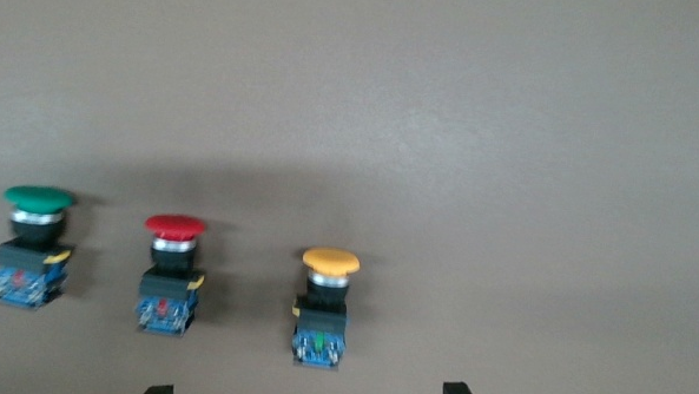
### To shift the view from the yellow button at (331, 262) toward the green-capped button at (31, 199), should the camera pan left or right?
left

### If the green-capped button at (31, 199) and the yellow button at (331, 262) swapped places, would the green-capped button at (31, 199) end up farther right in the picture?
yes

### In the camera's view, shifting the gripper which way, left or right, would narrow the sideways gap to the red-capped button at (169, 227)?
left

